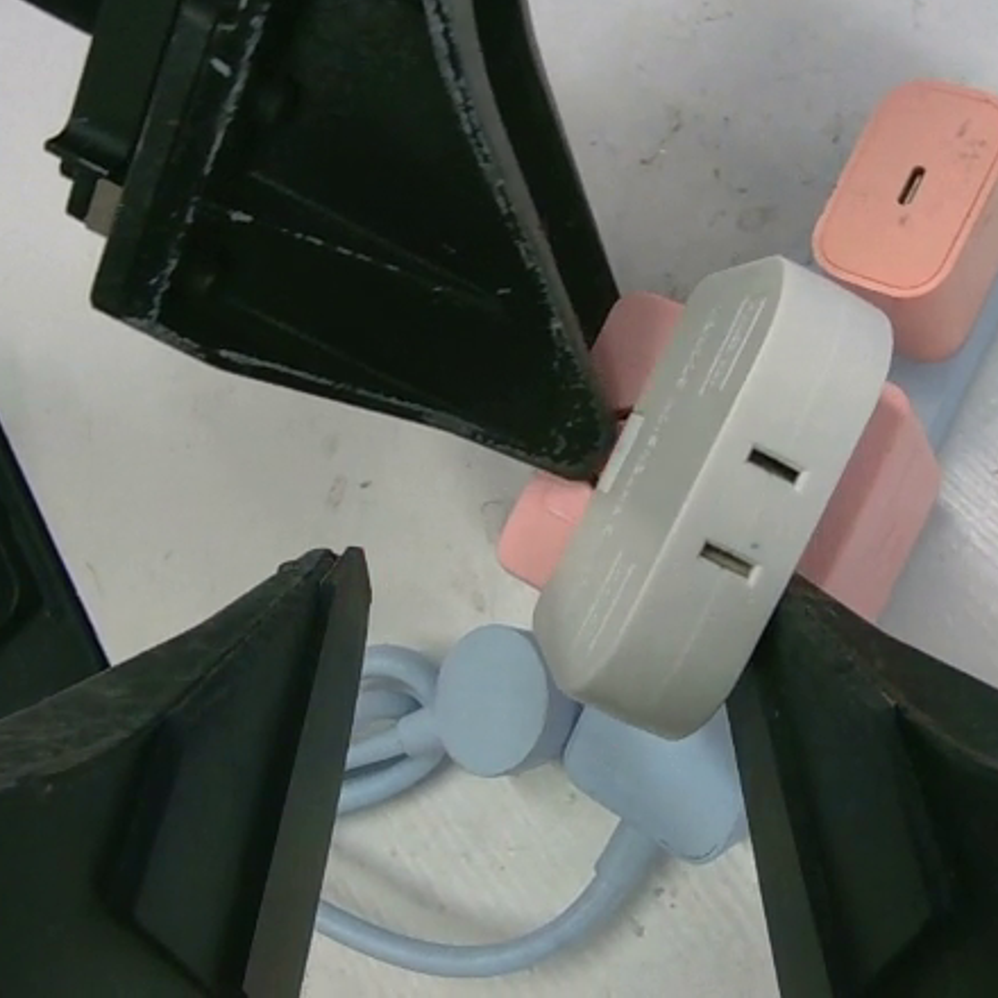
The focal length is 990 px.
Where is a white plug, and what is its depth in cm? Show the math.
Location: (742, 432)
Edge pixels: (604, 708), (819, 278)
Apparent size = √((819 − 604)² + (708 − 278)²) = 481 px
Actual size ≈ 6.0 cm
Depth = focal length × actual size / apparent size = 990 × 6.0 / 481 = 12.3 cm
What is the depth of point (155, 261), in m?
0.143
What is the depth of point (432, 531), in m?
0.299
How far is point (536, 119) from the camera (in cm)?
20.9
